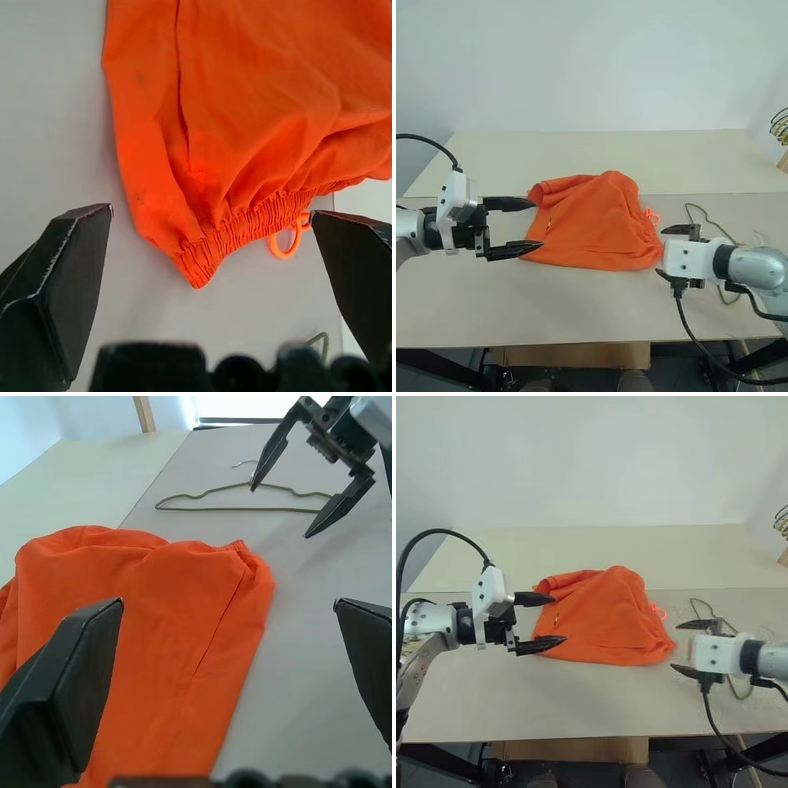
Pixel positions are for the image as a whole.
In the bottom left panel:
**Give the depth of the spot at (x=41, y=763) relative to the camera. (Unit: metres) Number only.**
0.063

**What's the range from the camera to the spot at (x=390, y=624)? (Unit: metres) Number only.**
0.076

**Need to know if the spot at (x=324, y=521) is further from the camera than the spot at (x=363, y=620). True or false?**
true

**Between the spot at (x=363, y=620) and the spot at (x=379, y=679), how far is it? (Unit: metres) Number only.**
0.017

**What's the depth to the spot at (x=68, y=711)? (Unit: metres) Number only.**
0.064

**Find the distance between the spot at (x=379, y=679) and the camera. (Unit: metres) Number only.**
0.079

**Quick one: depth of the spot at (x=148, y=766)? (Unit: metres) Number only.**
0.232

